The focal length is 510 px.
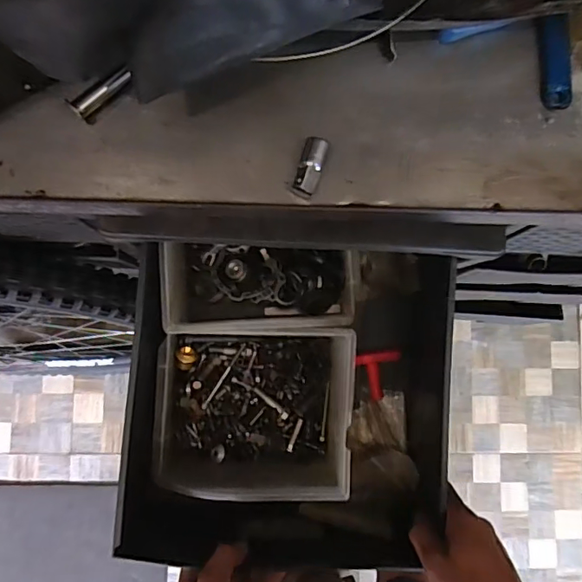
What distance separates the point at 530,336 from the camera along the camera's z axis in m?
1.228

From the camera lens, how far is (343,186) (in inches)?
13.65

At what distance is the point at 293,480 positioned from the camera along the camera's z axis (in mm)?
559

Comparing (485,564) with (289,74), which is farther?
(485,564)

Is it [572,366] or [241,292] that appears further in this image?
[572,366]

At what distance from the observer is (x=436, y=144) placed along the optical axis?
0.352 metres

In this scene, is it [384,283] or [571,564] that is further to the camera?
[571,564]

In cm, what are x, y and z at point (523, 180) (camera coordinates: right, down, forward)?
(16.2, -7.7, 35.1)

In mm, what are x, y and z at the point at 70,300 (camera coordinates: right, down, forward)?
(-257, 11, 590)

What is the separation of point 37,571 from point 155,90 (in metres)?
1.199

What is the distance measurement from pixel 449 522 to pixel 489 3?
420mm

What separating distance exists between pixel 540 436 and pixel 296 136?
3.651 feet

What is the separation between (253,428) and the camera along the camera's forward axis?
1.867ft

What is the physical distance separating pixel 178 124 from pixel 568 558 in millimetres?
1294

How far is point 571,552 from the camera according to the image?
115.5cm

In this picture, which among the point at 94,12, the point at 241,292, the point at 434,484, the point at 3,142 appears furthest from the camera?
the point at 241,292

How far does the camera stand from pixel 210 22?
0.865 feet

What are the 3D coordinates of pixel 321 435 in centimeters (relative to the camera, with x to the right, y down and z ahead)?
(3.4, 16.1, 56.5)

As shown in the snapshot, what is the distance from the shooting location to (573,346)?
3.974ft

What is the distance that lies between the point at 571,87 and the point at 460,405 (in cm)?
93.0

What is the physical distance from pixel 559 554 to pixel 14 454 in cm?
125.8

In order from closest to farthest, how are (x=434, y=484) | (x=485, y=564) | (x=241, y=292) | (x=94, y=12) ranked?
(x=94, y=12), (x=485, y=564), (x=434, y=484), (x=241, y=292)

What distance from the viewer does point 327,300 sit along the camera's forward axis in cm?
57.1
